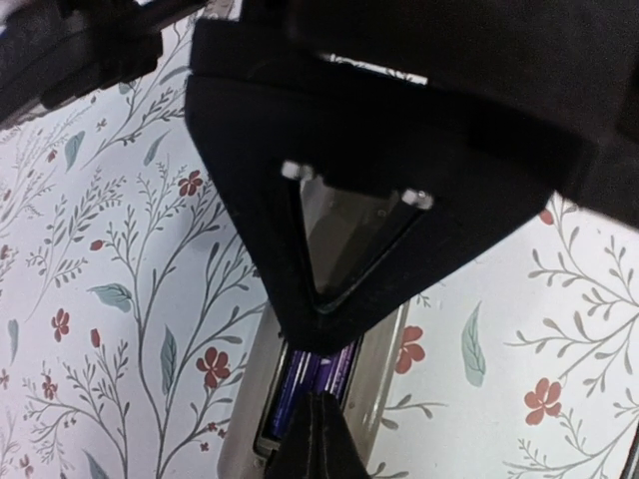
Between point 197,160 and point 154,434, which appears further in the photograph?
point 197,160

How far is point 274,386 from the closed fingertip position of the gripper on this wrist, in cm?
1.6

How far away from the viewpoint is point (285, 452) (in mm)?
63

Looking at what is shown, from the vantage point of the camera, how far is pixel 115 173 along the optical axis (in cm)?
17.2

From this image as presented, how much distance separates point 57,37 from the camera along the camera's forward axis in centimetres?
4.7

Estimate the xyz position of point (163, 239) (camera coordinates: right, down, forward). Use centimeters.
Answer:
(-7.2, 0.2, 15.0)

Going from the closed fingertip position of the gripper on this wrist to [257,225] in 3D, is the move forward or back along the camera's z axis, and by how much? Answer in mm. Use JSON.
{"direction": "back", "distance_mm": 27}

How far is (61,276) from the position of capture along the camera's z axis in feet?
0.498

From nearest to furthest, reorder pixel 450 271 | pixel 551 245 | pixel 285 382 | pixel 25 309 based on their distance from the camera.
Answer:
pixel 450 271, pixel 285 382, pixel 551 245, pixel 25 309

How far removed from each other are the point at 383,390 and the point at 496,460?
0.057m

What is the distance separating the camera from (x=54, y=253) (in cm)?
15.9

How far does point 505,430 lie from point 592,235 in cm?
9.4

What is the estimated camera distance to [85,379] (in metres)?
0.129

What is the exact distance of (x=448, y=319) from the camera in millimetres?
120

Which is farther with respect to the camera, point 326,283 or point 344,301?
point 326,283

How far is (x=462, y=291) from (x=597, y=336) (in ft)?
0.220

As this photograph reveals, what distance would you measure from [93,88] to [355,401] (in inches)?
4.35

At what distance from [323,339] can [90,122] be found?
0.725 feet

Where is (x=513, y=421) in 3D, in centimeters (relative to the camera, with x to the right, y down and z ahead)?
(7.4, 7.0, 10.1)

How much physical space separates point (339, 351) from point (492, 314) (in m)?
0.064

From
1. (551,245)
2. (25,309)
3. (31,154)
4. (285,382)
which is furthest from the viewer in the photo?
(31,154)

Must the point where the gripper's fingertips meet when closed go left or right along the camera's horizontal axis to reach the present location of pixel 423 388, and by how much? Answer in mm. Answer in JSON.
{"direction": "right", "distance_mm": 39}

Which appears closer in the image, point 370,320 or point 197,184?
point 370,320

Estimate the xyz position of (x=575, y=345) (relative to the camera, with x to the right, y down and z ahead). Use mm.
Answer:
(105, 45, 106)

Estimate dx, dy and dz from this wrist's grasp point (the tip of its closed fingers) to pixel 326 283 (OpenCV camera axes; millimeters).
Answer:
(3, -36, 15)

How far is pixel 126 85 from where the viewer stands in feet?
0.669

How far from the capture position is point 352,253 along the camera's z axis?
0.370ft
